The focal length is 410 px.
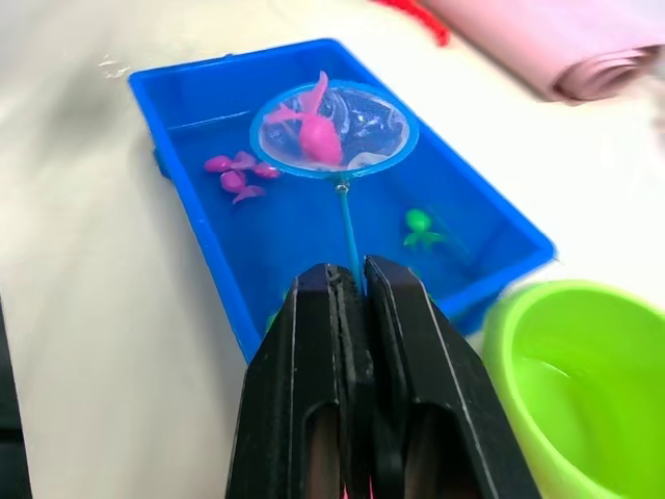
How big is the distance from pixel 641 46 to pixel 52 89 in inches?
27.42

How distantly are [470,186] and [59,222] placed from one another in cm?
32.1

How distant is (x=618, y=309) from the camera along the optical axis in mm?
212

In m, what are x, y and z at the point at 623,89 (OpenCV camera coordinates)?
(0.367, -0.197, 0.507)

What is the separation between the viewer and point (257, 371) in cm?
6.3

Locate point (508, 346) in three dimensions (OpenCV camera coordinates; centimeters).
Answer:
(8.2, 4.7, 18.9)

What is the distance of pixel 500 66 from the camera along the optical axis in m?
0.554

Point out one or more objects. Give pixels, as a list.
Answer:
- net [335, 131]

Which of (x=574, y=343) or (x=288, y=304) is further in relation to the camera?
(x=574, y=343)

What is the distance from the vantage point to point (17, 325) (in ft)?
0.907

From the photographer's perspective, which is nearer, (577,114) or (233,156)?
(233,156)

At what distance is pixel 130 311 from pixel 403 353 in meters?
0.272

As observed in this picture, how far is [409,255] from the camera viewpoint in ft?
0.968

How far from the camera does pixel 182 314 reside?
28.3 cm

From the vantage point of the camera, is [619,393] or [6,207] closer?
[619,393]

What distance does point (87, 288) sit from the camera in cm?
29.4

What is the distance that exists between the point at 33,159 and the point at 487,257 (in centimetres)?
40.2

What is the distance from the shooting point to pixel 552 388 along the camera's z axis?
0.244 m
